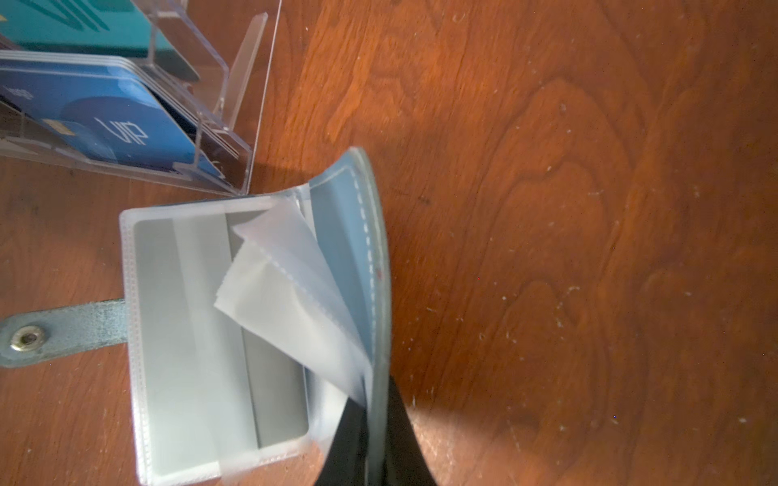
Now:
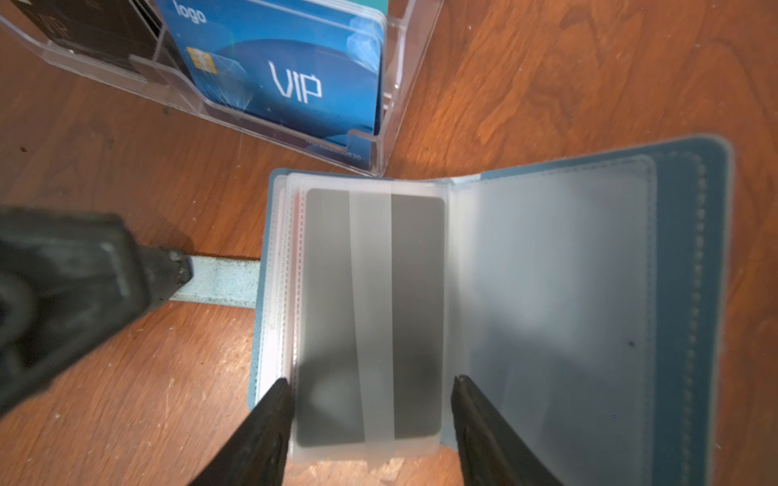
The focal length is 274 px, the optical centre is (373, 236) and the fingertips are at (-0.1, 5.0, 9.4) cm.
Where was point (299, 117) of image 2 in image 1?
[151, 157]
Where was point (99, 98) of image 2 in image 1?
[23, 173]
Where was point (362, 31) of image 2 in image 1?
[122, 77]
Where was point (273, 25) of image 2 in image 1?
[70, 88]
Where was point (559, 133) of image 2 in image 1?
[404, 113]
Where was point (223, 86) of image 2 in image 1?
[88, 144]
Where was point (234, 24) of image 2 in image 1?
[50, 93]
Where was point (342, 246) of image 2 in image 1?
[174, 269]
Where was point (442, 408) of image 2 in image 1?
[308, 408]
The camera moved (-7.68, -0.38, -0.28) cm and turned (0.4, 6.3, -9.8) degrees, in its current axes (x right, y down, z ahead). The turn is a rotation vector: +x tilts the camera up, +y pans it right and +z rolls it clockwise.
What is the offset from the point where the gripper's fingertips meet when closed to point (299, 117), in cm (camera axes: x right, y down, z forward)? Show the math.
Match in image 1: (151, 157)
Lens distortion: small
Corrected for the turn = (151, 157) rotated by (-0.4, -6.3, 9.8) degrees = (116, 108)
Shift in x = 116 - 299 = -183 px
Pixels from centre = 116 - 373 = -257 px
Depth = (focal length * move right - pixels from centre * move ahead) / shift = (274 * (-7.68) - (-257) * (-0.28)) / (-183) = (-2104.32 - 71.96) / (-183) = -2176.28 / (-183) = 11.9 cm
Right of the camera: about -3.2 cm
Down from the camera: about -4.9 cm
From the fingertips = (right, down, depth) - fingertips = (-3.2, -4.9, 11.9) - (-0.1, 5.0, 9.4) = (-3.1, -9.9, 2.5) cm
Would the fingertips close on that exact spot? no
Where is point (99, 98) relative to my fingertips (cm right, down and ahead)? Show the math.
Match in image 1: (23, 173)
Lens distortion: small
Corrected for the turn = (23, 173) rotated by (-0.4, -6.3, 9.8) degrees = (-49, 94)
Shift in x = -49 - 99 = -148 px
Pixels from centre = -49 - 373 = -422 px
Depth = (focal length * move right - pixels from centre * move ahead) / shift = (274 * (-7.68) - (-422) * (-0.28)) / (-148) = (-2104.32 - 118.16) / (-148) = -2222.48 / (-148) = 15.0 cm
Right of the camera: about -15.1 cm
Down from the camera: about -7.2 cm
From the fingertips = (right, down, depth) - fingertips = (-15.1, -7.2, 15.0) - (-0.1, 5.0, 9.4) = (-15.0, -12.2, 5.6) cm
Would the fingertips close on that exact spot? no
